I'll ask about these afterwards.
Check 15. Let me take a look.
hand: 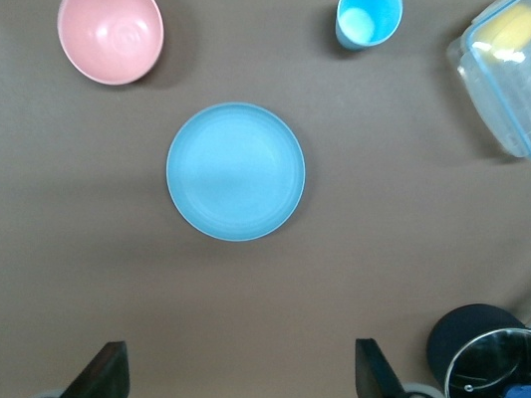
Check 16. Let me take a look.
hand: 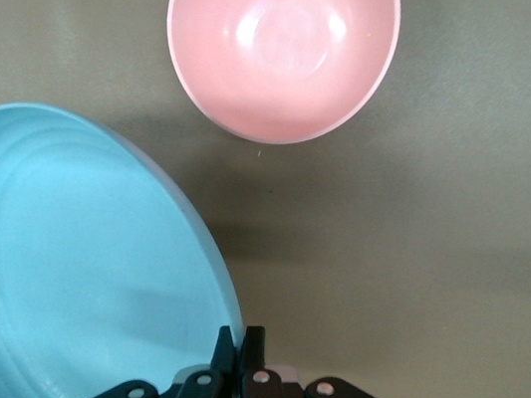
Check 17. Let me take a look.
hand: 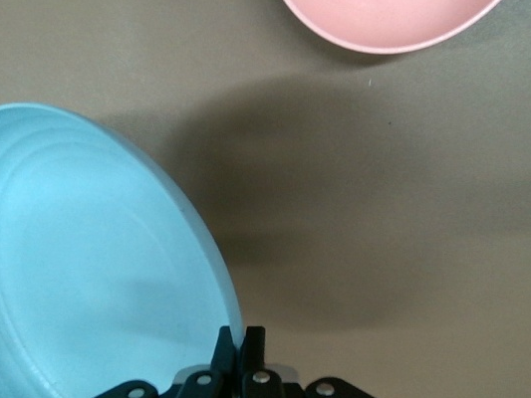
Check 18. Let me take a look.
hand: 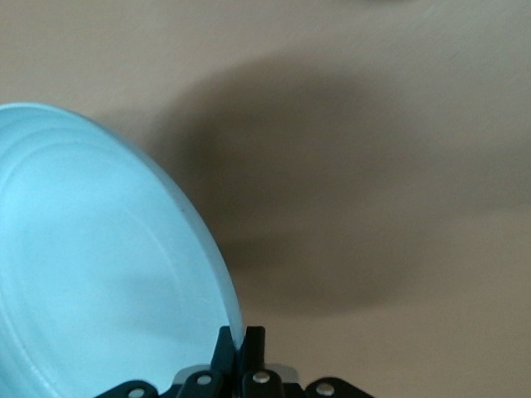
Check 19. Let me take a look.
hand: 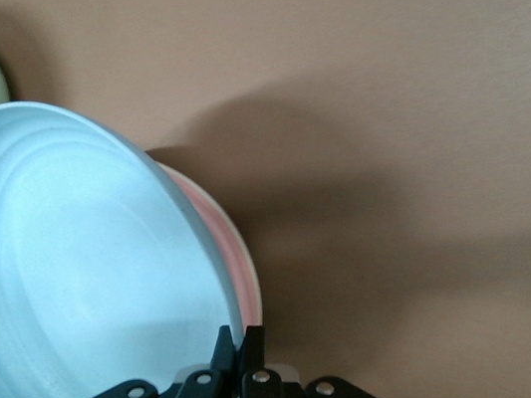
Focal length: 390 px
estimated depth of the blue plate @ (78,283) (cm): 21.3
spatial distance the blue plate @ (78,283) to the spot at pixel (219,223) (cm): 8.5
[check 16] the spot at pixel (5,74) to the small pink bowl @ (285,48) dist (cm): 24.1
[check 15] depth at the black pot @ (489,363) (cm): 57.1
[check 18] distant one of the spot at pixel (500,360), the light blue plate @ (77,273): spot at pixel (500,360)
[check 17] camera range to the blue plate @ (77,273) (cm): 20.9
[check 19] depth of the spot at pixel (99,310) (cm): 21.2
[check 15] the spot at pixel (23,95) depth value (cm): 56.5
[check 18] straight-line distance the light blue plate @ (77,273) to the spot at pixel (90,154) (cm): 7.0
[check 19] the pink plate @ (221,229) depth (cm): 22.6
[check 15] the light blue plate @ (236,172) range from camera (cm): 57.3
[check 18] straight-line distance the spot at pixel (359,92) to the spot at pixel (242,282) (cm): 17.8
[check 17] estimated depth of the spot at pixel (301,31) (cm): 25.7
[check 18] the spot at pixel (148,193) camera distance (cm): 17.3
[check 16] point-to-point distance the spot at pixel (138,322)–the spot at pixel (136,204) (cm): 6.9
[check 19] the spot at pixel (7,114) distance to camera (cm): 16.8
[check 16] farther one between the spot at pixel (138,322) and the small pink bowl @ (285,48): small pink bowl @ (285,48)
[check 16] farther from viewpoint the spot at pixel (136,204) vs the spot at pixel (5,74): spot at pixel (5,74)
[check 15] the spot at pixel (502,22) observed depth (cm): 47.9
